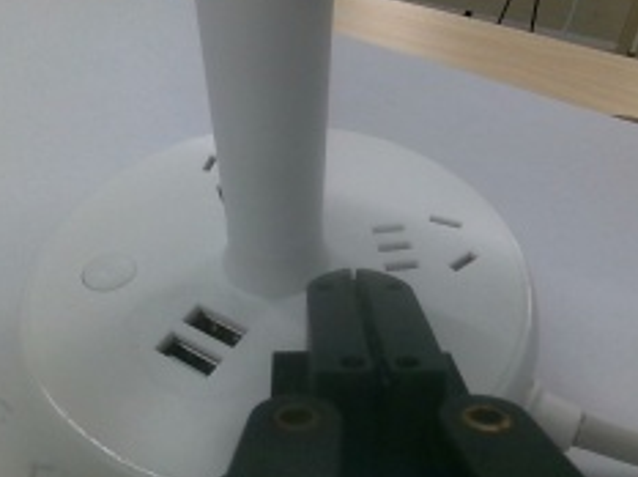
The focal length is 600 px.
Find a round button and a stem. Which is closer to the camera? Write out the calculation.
Round button: at (108, 272), depth ≈ 13.2 cm
Stem: at (266, 124), depth ≈ 9.9 cm
Depths: 9.9 < 13.2
Closer to the camera: stem
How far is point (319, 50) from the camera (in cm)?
9.4
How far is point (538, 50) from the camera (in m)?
0.313
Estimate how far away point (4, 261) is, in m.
0.178
